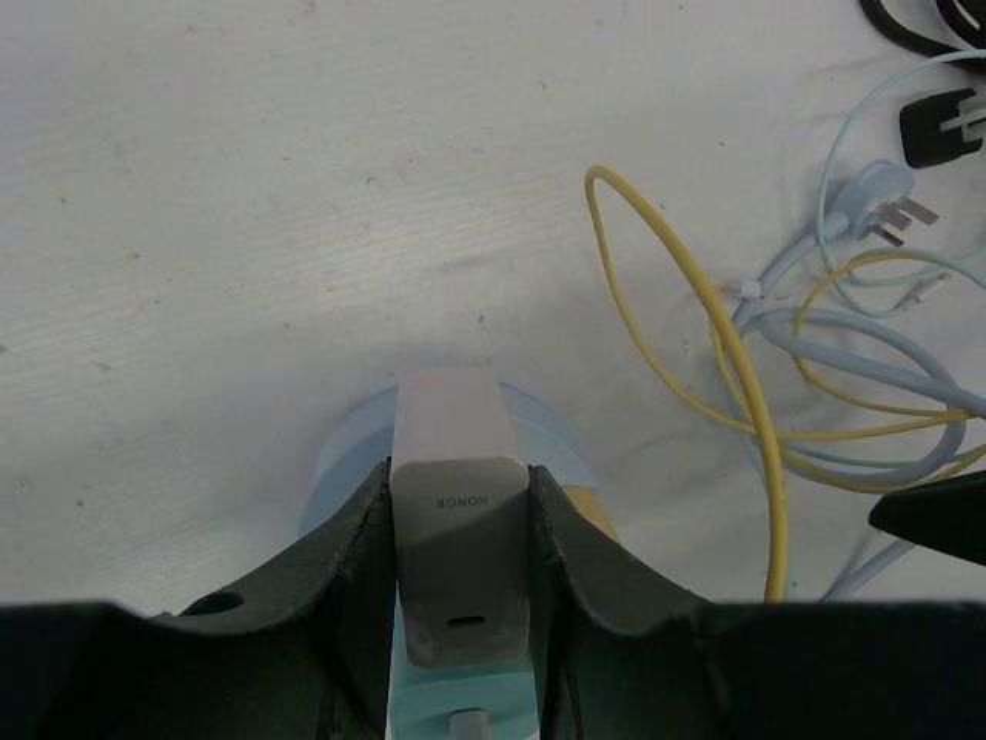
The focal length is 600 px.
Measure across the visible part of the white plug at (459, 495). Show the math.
Real size: about 7.5 cm
Endpoints: (459, 369), (459, 665)
Apparent size = 665 - 369 = 296 px
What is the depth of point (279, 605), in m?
0.071
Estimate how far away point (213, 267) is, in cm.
22.0
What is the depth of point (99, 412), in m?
0.211
